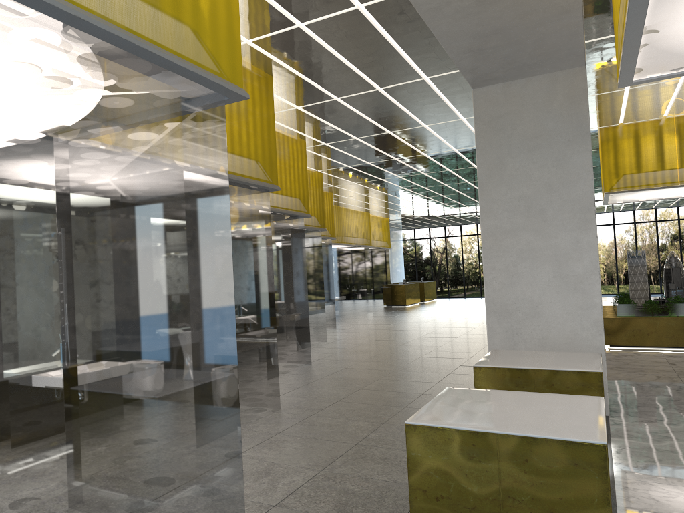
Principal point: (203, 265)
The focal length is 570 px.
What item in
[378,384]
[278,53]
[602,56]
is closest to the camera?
[278,53]

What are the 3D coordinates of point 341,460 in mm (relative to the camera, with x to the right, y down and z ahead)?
(1713, 2435, 7104)

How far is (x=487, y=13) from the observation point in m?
6.83

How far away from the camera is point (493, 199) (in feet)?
31.2

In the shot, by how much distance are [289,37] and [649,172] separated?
11809mm

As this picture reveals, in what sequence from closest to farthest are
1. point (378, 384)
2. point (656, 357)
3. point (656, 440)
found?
1. point (656, 440)
2. point (378, 384)
3. point (656, 357)

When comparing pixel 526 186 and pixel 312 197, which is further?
pixel 312 197

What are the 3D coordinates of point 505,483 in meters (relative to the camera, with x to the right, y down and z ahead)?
(2.13, 1.54, 4.03)

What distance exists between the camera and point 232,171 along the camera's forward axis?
8.87 meters

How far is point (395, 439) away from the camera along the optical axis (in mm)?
7879

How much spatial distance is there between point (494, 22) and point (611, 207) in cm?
3756

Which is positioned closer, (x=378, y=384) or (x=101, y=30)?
(x=101, y=30)

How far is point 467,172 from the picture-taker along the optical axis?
21.2 meters

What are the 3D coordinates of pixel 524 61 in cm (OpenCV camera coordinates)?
(477, -303, 847)

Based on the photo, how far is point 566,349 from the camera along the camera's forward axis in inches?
352

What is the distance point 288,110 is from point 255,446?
7.41 metres

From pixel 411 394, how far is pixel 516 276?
292cm

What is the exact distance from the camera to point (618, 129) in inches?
587

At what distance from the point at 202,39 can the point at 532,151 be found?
7.14 meters

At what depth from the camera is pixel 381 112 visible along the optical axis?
12.8 m

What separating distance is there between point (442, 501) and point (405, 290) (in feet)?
117

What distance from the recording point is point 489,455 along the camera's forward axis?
4.08 m
